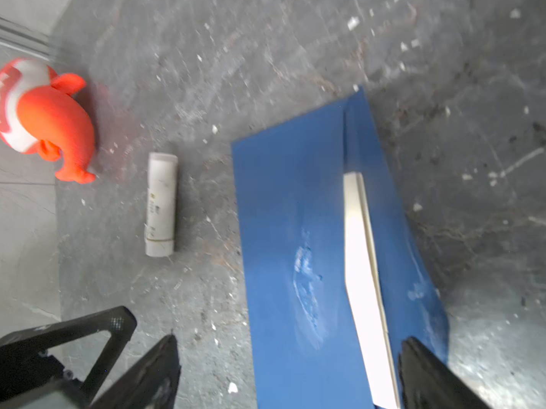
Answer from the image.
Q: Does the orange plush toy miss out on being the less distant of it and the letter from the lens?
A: Yes.
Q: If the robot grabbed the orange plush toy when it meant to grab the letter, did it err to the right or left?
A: Left.
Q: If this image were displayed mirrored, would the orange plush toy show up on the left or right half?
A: Right.
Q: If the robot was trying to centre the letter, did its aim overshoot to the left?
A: Yes.
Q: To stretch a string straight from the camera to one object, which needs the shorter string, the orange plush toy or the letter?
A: The letter.
